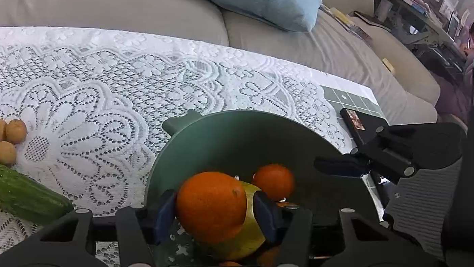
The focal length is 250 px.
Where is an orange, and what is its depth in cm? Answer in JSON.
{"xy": [212, 200], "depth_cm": 13.1}
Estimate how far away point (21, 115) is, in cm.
24.3
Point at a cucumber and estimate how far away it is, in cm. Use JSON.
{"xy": [16, 193], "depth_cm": 15.6}
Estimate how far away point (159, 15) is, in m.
0.50
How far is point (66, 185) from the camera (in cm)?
21.1
